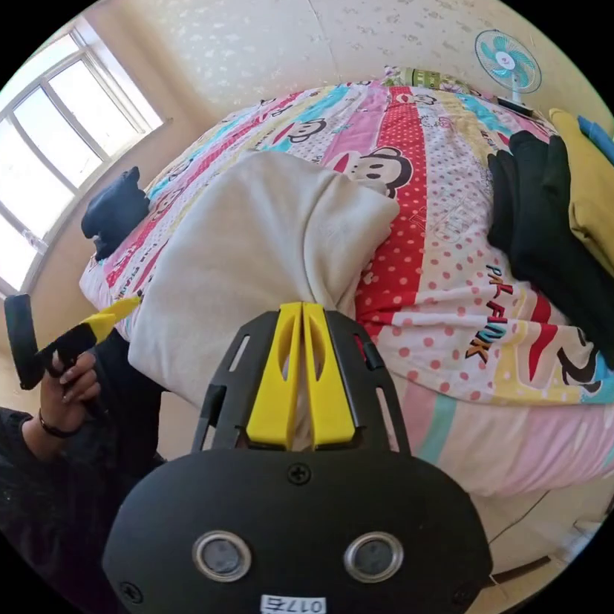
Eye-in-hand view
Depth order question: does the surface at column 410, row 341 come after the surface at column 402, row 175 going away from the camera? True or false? False.
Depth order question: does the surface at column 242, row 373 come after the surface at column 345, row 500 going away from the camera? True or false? True.
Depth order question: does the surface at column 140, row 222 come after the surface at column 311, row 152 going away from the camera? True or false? True.
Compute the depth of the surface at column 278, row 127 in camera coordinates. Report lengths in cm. 59.0 cm.
